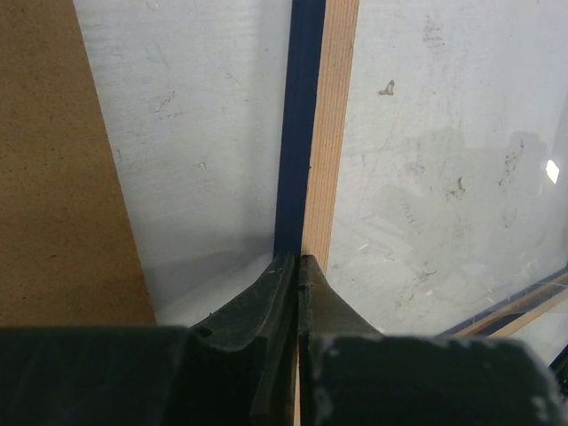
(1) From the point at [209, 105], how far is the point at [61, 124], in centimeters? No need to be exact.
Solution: 4 centimeters
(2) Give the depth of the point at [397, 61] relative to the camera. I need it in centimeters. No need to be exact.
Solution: 17 centimeters
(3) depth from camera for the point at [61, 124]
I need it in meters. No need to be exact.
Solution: 0.10 meters
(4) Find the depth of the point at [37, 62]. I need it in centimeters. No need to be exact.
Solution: 10 centimeters
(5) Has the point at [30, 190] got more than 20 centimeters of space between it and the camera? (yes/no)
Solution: no
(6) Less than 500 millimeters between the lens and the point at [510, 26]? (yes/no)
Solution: yes
